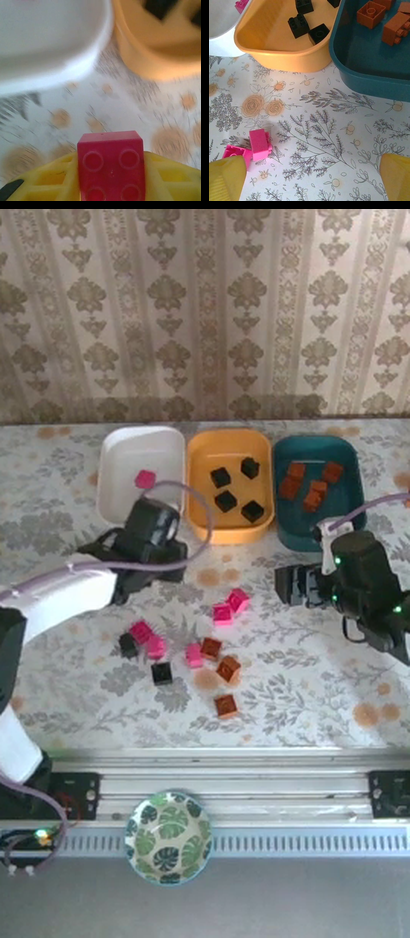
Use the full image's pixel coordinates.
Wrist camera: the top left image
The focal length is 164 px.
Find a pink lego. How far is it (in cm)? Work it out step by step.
Location: (111, 165)
Endpoints: (78, 168), (144, 165)
Size in the image = √((144 − 78)² + (168 − 165)²) = 66 px
True size ≈ 3.1 cm
Distance from the camera = focal length × true size ÷ size in the image = 164 × 3.1 ÷ 66 = 7.7 cm
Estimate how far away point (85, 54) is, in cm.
18.2
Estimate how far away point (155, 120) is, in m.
0.172
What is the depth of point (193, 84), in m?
0.185
